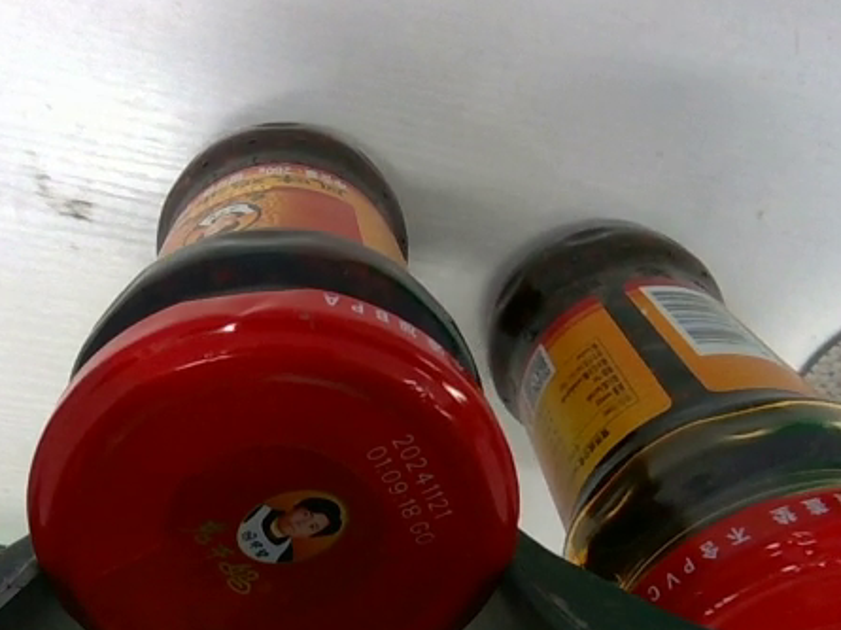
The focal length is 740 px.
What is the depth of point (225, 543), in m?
0.10
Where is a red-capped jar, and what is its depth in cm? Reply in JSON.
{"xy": [274, 479], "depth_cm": 9.7}
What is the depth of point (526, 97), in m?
0.19
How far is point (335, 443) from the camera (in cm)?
9.4
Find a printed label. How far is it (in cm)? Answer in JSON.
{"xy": [274, 195], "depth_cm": 14.3}
